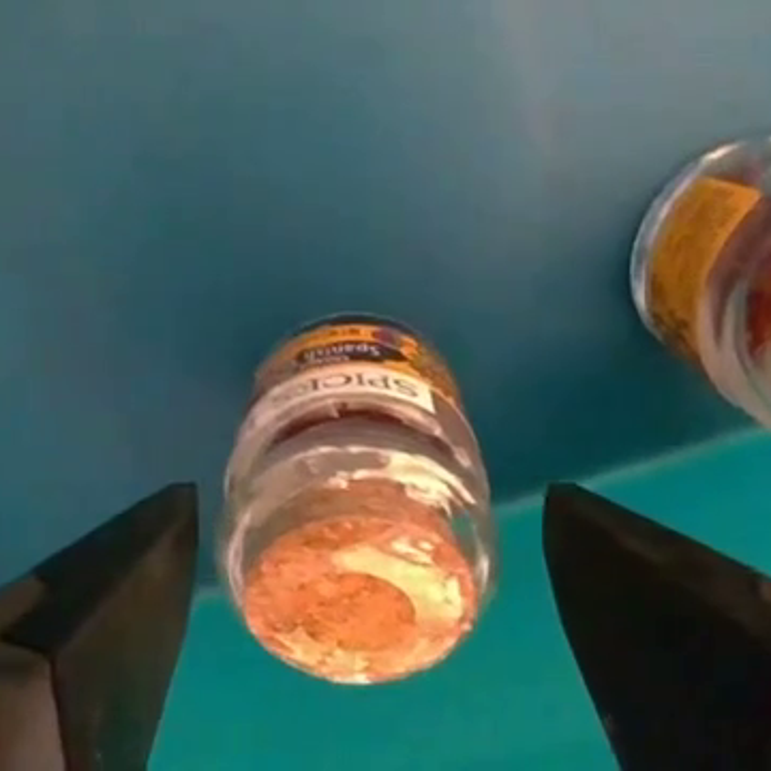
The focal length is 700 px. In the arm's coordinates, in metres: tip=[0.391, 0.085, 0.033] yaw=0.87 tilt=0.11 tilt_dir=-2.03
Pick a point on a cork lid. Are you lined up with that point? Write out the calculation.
Cork lid: pixel (360, 596)
Spot straight below the gripper: (374, 506)
Gap right in the picture: about -0.001 m
Gap up in the picture: about 0.002 m
Picture right, in the arm's axes = (cos(yaw), sin(yaw)) = (cos(0.87), sin(0.87)) = (0.645, 0.764)
Picture up, in the arm's axes = (-sin(yaw), cos(yaw)) = (-0.764, 0.645)
Move = gap right * picture right + gap up * picture up = -0.001 * (0.645, 0.764) + 0.002 * (-0.764, 0.645) = (-0.002, 0.001) m
Goal = tip + move = (0.391, 0.085) + (-0.002, 0.001) = (0.389, 0.086) m
Length of the move = sqrt((-0.002)^2 + 0.001^2) = 0.002 m
Lined up (within 0.02 m)? 0.002 < 0.02, so yes
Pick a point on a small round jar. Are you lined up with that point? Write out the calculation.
Small round jar: pixel (356, 547)
Spot straight below the gripper: (374, 506)
Gap right in the picture: about -0.002 m
Gap up in the picture: about 0.009 m (measured parallel to the ground, though from here the point appears below the landing spot)
Picture right, in the arm's axes = (cos(yaw), sin(yaw)) = (cos(0.87), sin(0.87)) = (0.645, 0.764)
Picture up, in the arm's axes = (-sin(yaw), cos(yaw)) = (-0.764, 0.645)
Move = gap right * picture right + gap up * picture up = -0.002 * (0.645, 0.764) + 0.009 * (-0.764, 0.645) = (-0.008, 0.004) m
Goal = tip + move = (0.391, 0.085) + (-0.008, 0.004) = (0.383, 0.089) m
Length of the move = sqrt((-0.008)^2 + 0.004^2) = 0.009 m
Lined up (within 0.02 m)? 0.009 < 0.02, so yes
